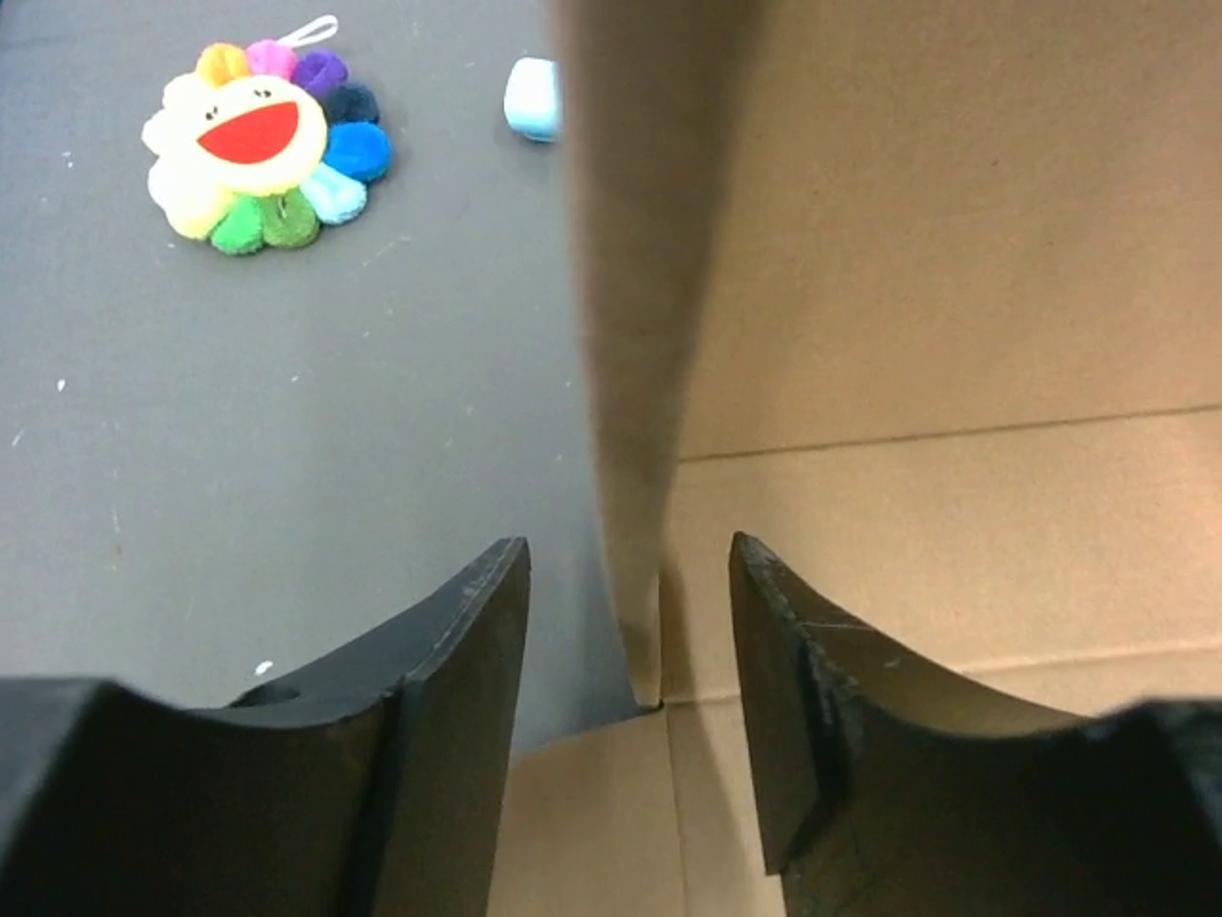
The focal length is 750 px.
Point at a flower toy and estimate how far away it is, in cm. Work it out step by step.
Location: (270, 144)
Edges: (154, 196), (368, 91)
Size in pixels = √((368 − 154)² + (196 − 91)²) = 238 px
Real size ≈ 7.1 cm
Distance = focal length × real size / size in pixels = 750 × 7.1 / 238 = 22.4 cm
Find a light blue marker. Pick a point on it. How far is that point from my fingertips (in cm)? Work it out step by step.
Where the fingertips would meet: pixel (625, 556), depth ≈ 14.9 cm
Light blue marker: pixel (531, 90), depth ≈ 22.2 cm
Ahead = object depth − fingertip depth = 22.2 − 14.9 = 7.3 cm
Right of the fingertips ≈ -2.8 cm
Down from the fingertips ≈ -13.0 cm
Total distance = √(ahead² + right² + down²) = √(7.3² + (-2.8)² + (-13.0)²) = 15.2 cm
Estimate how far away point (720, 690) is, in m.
0.171
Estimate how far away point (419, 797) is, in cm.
7.7
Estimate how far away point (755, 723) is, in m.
0.119
